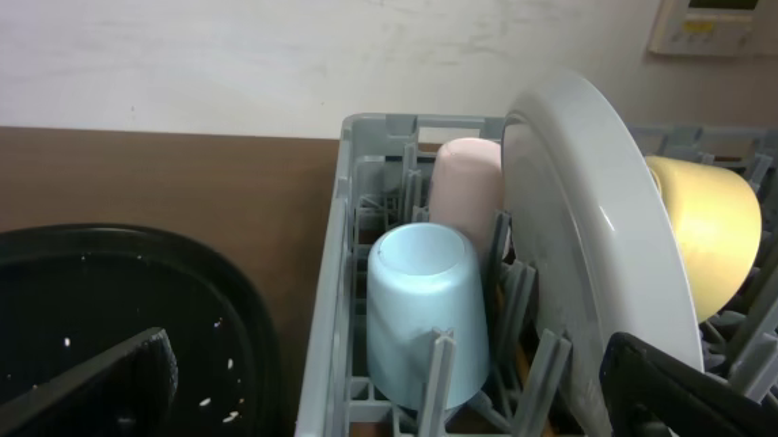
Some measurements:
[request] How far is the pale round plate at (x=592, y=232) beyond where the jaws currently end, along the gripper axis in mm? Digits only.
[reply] 53
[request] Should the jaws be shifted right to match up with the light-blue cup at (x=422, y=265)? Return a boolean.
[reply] true
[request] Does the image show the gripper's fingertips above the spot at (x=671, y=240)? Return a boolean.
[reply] false
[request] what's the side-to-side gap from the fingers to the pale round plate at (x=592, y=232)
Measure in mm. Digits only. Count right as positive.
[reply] +68
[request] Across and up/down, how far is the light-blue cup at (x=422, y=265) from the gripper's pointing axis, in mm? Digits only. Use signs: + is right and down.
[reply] (+20, +52)
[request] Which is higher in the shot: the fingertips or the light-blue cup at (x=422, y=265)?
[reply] the light-blue cup at (x=422, y=265)
